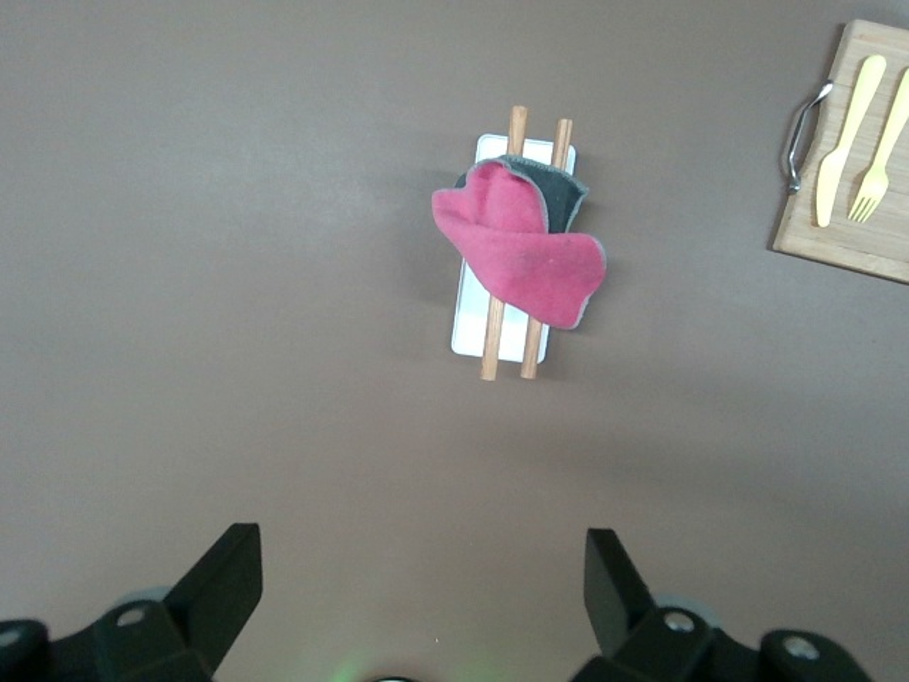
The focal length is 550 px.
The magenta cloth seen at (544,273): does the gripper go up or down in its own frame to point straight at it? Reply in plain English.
In the gripper's own frame, the vertical direction toward the magenta cloth seen at (544,273) is up.
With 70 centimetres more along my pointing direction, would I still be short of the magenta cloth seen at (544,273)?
Nope.
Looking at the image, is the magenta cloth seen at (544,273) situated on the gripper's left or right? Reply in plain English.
The magenta cloth seen at (544,273) is positioned to the gripper's right.
